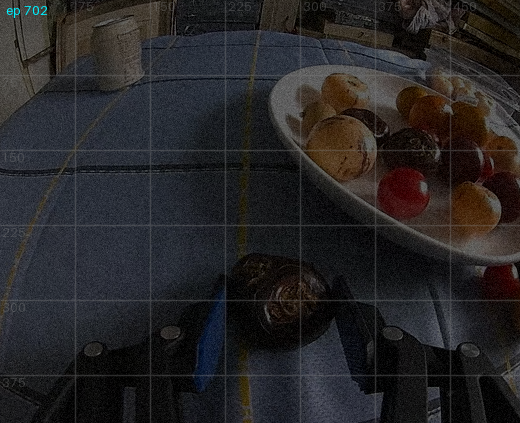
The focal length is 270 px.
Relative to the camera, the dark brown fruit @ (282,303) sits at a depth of 101 mm.
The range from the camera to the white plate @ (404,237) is 112 mm.
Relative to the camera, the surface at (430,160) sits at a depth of 155 mm.
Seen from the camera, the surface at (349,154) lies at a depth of 147 mm.
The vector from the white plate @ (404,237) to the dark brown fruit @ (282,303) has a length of 64 mm.
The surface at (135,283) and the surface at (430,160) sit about 198 mm from each other.
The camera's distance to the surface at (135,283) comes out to 128 mm.
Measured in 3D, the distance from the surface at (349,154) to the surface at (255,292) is 95 mm.
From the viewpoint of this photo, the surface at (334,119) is 154 mm away.
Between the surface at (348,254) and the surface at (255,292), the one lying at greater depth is the surface at (348,254).
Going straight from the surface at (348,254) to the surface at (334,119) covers 82 mm.
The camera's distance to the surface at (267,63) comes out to 337 mm.
